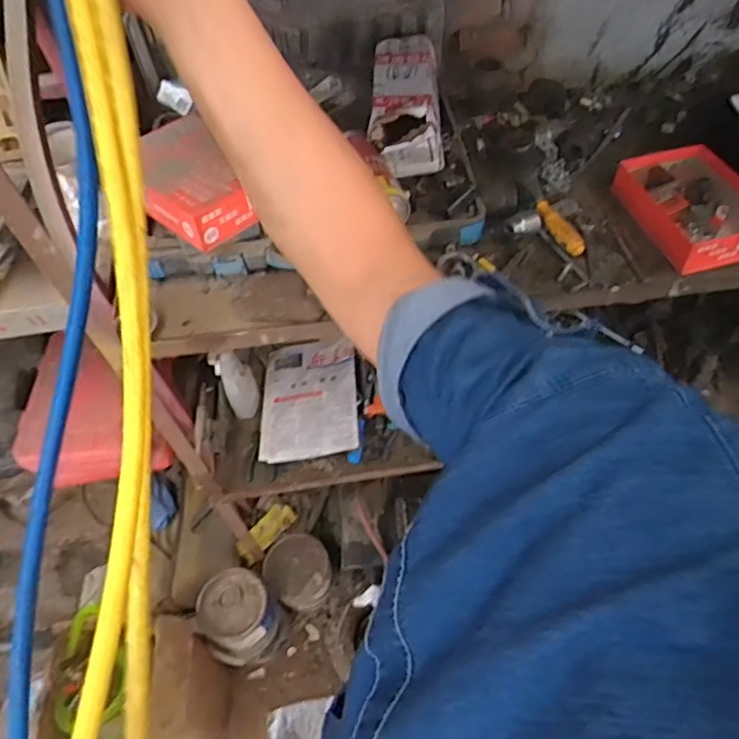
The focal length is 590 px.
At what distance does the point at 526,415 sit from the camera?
261 mm

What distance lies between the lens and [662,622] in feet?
0.644

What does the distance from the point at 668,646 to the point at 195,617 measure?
131.6 cm

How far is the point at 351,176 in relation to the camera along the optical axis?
379mm

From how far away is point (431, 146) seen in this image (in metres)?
0.816

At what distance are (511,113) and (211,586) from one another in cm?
116.0

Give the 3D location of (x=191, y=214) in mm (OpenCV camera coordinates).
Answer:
(-214, -189, 717)

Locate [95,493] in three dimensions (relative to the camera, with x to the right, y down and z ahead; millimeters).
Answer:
(-734, 329, 1633)

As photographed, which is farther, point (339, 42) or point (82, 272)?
point (339, 42)

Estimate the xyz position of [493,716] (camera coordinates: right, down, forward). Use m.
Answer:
(0.049, 0.136, 0.234)

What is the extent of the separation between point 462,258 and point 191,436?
2.146 ft

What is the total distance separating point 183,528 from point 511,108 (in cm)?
124.2

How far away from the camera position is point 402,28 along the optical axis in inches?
36.05

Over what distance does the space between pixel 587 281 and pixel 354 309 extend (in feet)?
1.685

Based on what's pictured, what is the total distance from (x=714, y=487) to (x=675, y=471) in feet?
0.043

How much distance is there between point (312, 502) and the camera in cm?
158.2

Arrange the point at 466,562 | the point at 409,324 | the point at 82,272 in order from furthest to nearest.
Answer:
the point at 82,272 > the point at 409,324 > the point at 466,562

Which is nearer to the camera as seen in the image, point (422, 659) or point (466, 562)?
point (466, 562)

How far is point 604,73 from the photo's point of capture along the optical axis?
3.453 ft

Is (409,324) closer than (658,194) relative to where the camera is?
Yes

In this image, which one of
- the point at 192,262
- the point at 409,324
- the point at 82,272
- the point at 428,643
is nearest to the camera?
the point at 428,643

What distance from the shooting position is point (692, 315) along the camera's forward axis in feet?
4.240

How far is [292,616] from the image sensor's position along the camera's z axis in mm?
1501
